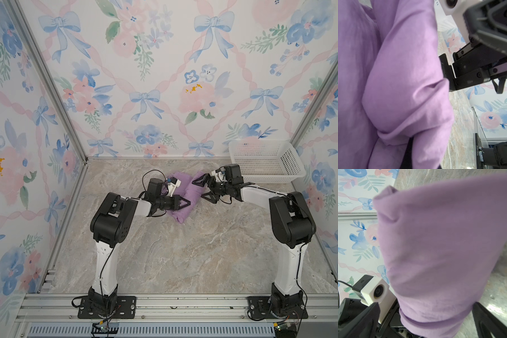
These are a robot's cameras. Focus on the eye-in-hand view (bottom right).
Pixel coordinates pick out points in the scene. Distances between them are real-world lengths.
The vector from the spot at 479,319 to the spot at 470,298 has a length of 0.017 m.
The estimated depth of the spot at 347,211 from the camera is 0.563 m.
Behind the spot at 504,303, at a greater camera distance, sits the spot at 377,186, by 0.298 m.
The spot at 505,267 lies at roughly 0.093 m from the camera.
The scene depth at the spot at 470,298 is 0.090 m.
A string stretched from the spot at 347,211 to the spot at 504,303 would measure 0.746 m.
